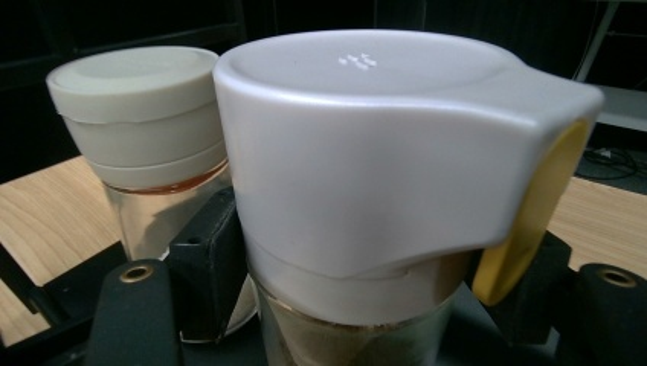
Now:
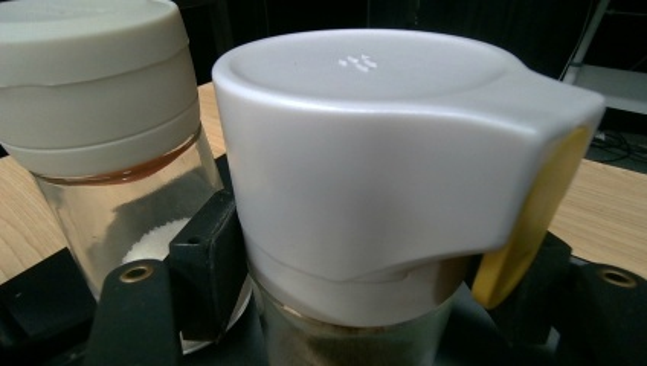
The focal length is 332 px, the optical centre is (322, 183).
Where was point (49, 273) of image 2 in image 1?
[88, 273]
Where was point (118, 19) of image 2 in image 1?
[176, 72]
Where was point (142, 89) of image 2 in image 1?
[192, 123]
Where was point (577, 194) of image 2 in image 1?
[564, 209]
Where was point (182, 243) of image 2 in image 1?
on the gripper
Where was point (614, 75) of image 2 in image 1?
[617, 94]
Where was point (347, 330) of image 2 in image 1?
on the gripper
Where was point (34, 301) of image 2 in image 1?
[77, 296]
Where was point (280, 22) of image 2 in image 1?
hidden
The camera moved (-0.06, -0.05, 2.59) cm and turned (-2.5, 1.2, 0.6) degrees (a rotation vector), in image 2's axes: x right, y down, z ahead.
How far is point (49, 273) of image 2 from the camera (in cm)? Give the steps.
Same point in image 1: (88, 273)
Lens distortion: small
Corrected for the turn = (88, 273) rotated by (2.5, -1.2, -0.6) degrees = (81, 261)
Disparity in x = 81 - 49 = 32 px
Pixels from centre = 81 - 322 = -241 px
Depth = (focal length × move right - pixels from centre × move ahead) / disparity = (332 × (-0.06) - (-241) × 2.59) / 32 = (-19.92 - (-624.19)) / 32 = 604.27 / 32 = 18.9 cm
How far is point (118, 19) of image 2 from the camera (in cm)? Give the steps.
Same point in image 1: (176, 72)
Lens distortion: small
Corrected for the turn = (176, 72) rotated by (2.5, -1.2, -0.6) degrees = (164, 56)
Disparity in x = 164 - 118 = 46 px
Pixels from centre = 164 - 322 = -158 px
Depth = (focal length × move right - pixels from centre × move ahead) / disparity = (332 × (-0.06) - (-158) × 2.59) / 46 = (-19.92 - (-409.22)) / 46 = 389.3 / 46 = 8.5 cm
